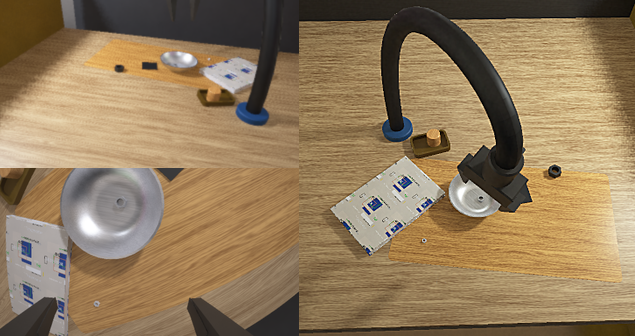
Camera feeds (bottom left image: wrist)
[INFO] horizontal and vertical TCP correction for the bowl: Left: 36 mm, up: 35 mm
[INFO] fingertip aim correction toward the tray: Left: 234 mm, up: 95 mm
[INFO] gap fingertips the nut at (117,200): 179 mm
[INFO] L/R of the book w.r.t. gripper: Left
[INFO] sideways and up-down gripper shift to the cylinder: Left: 208 mm, up: 123 mm
